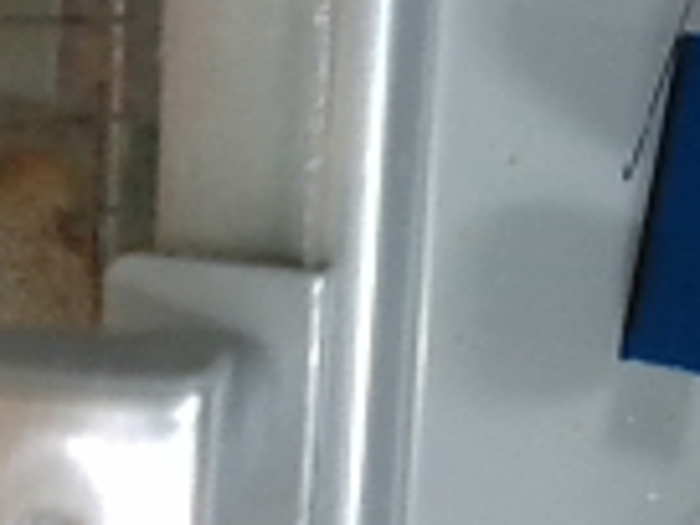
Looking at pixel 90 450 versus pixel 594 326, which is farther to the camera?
pixel 594 326

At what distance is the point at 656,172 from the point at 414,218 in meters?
0.07

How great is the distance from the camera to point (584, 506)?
0.23 meters

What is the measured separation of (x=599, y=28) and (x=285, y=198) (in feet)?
0.20

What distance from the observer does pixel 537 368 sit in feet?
0.67

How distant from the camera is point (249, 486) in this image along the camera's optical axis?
172mm

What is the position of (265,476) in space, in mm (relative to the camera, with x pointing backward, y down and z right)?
(-171, 23, -9)

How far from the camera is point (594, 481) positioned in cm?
23.0

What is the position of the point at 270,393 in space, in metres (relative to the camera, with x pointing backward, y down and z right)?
(-0.168, 0.014, -0.008)

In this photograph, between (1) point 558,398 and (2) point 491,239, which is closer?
(2) point 491,239

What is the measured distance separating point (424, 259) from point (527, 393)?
3.8 centimetres

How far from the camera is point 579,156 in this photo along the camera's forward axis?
204 millimetres

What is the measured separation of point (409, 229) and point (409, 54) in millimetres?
19

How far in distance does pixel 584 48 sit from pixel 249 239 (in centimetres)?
5.8

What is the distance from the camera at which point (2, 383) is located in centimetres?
12.0

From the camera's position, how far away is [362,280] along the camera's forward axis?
0.17m

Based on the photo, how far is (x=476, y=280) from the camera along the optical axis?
0.18 meters

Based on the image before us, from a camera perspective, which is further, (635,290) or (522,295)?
(635,290)

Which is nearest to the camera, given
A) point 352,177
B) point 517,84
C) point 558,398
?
point 352,177

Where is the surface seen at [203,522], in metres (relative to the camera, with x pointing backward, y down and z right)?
(-0.122, 0.020, -0.011)

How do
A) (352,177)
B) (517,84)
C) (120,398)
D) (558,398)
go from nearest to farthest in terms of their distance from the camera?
(120,398)
(352,177)
(517,84)
(558,398)

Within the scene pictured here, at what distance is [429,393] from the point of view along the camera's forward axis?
17.8 cm
